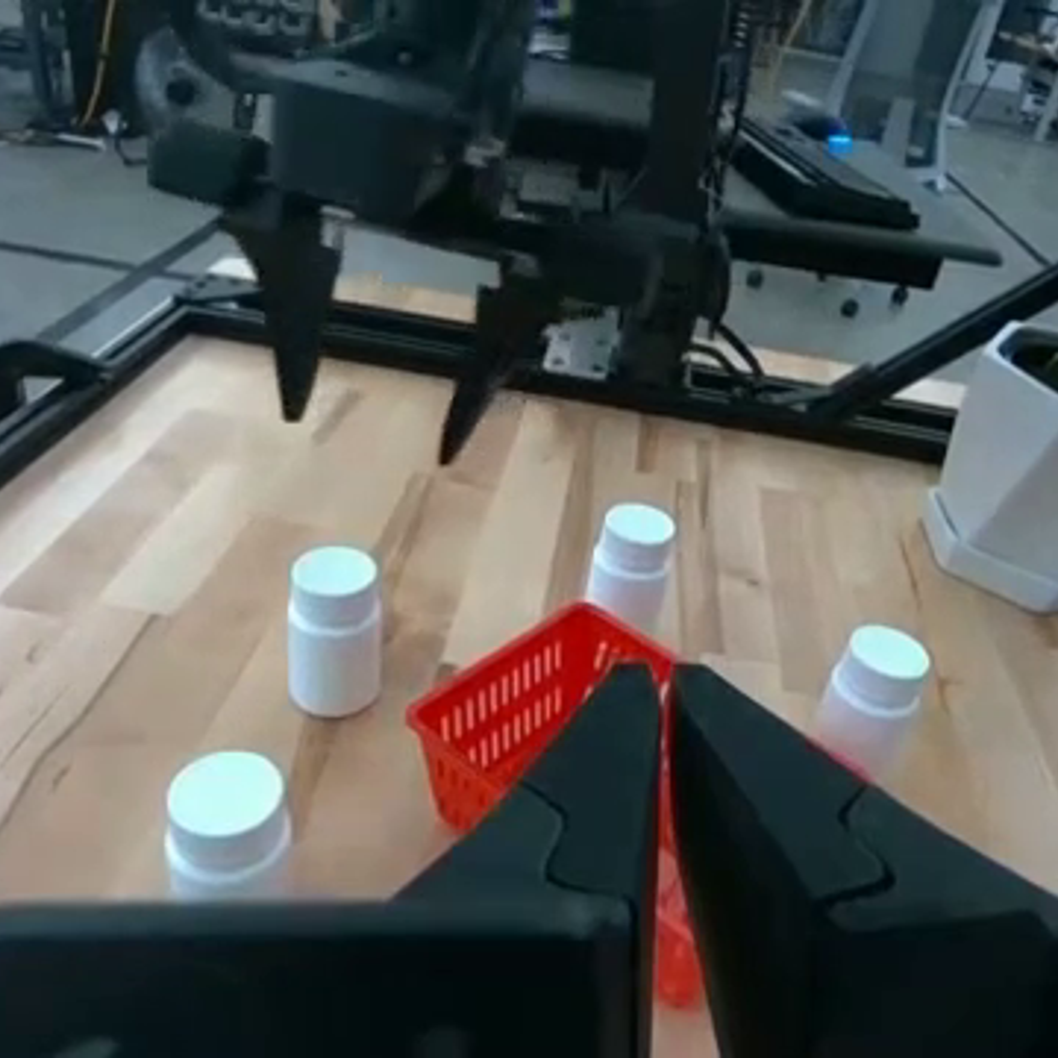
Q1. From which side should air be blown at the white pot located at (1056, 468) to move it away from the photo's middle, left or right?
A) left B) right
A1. A)

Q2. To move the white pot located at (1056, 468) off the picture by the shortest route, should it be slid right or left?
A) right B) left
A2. A)

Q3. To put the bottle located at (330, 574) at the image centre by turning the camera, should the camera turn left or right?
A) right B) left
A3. B)

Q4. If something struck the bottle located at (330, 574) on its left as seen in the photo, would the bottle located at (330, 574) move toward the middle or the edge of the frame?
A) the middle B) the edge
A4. A)

